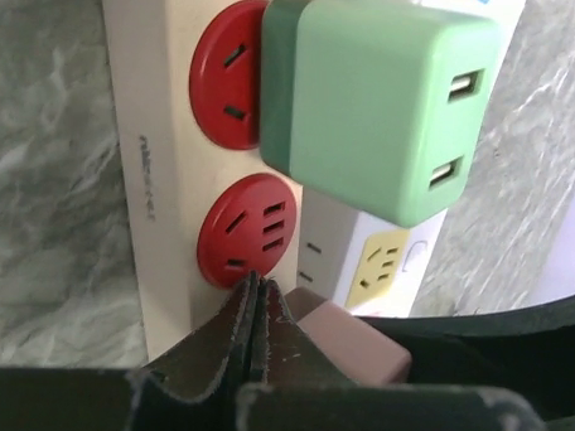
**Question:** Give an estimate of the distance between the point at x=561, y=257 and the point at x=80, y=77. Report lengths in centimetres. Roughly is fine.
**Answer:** Approx. 61 centimeters.

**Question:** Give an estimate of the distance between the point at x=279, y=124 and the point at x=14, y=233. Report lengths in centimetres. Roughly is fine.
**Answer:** Approx. 7 centimeters.

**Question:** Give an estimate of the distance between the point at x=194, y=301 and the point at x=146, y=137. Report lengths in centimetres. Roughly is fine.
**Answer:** Approx. 5 centimeters.

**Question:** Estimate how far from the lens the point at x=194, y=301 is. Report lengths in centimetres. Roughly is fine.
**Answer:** Approx. 14 centimeters.

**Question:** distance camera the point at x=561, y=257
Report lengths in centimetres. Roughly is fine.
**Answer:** Approx. 59 centimeters.

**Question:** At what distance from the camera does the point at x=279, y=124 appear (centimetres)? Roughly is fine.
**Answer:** Approx. 12 centimeters.

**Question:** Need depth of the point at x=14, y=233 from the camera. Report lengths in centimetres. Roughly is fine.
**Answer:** Approx. 13 centimeters.

